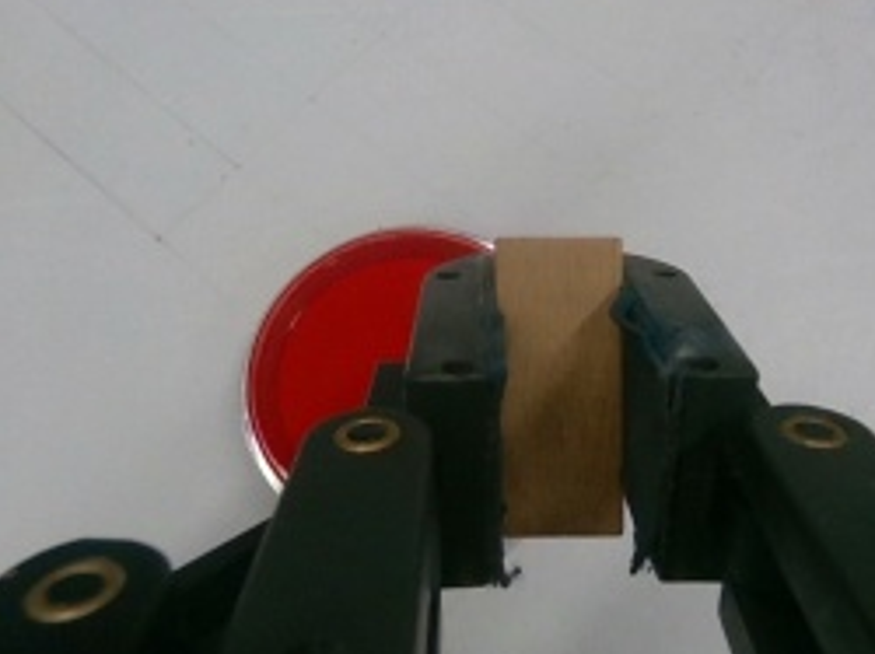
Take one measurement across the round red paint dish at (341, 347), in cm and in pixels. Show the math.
Actual size ≈ 6.7 cm
Opposite edges: (247, 429), (431, 228)
Size in pixels = √((431 - 247)² + (429 - 228)²) = 273 px
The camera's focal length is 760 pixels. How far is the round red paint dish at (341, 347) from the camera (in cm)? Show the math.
Depth = focal length × actual size / size in pixels = 760 × 6.7 / 273 = 18.7 cm
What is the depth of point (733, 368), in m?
0.083
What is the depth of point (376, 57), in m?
0.227
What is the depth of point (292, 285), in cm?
18.8
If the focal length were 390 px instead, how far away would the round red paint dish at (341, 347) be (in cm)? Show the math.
Depth = focal length × actual size / size in pixels = 390 × 6.7 / 273 = 9.6 cm
